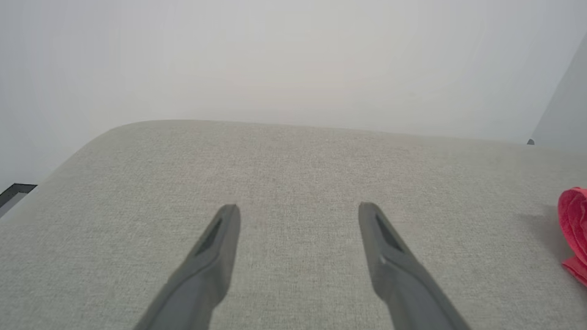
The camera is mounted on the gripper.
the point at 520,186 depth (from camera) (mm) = 335
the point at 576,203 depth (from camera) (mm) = 244
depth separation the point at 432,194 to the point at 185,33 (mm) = 311
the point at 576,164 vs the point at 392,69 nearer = point at 576,164
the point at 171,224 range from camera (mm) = 280
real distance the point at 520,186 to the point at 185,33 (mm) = 648
